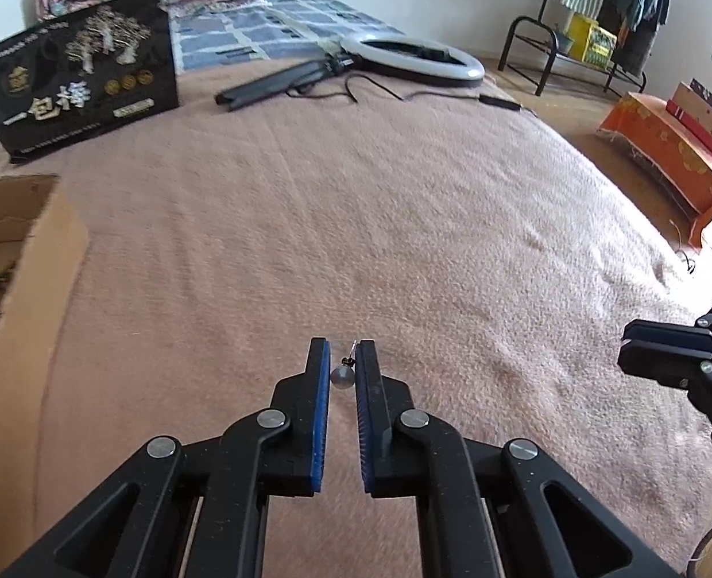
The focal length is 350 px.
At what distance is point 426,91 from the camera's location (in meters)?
0.420

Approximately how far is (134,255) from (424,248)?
20.5cm

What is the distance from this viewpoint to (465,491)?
58 mm

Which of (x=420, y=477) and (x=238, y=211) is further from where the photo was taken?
(x=238, y=211)

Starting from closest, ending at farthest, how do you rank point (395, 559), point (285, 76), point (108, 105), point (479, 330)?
point (395, 559) → point (479, 330) → point (108, 105) → point (285, 76)

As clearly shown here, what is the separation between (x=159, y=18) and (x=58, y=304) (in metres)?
0.312

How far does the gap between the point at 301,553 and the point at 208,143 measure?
0.331 metres

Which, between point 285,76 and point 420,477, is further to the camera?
point 285,76

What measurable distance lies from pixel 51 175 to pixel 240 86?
0.252 meters

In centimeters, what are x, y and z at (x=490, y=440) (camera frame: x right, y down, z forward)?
(7.4, 8.4, 17.3)

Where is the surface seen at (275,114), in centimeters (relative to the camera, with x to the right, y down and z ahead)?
(-8.5, -18.5, 33.8)

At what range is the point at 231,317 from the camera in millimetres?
196

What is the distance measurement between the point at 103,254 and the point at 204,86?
0.281 m

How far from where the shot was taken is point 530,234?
275mm

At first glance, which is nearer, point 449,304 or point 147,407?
point 147,407

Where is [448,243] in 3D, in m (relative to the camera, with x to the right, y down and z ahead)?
(0.069, -0.033, 0.254)

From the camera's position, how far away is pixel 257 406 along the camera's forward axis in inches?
6.66

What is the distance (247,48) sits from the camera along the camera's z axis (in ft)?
1.649

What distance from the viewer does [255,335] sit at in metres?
0.192

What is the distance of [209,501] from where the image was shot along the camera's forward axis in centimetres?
5.3

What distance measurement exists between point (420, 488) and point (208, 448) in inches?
1.92

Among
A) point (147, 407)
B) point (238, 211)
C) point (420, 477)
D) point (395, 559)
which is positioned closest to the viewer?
point (420, 477)

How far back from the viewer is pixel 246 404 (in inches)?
6.63
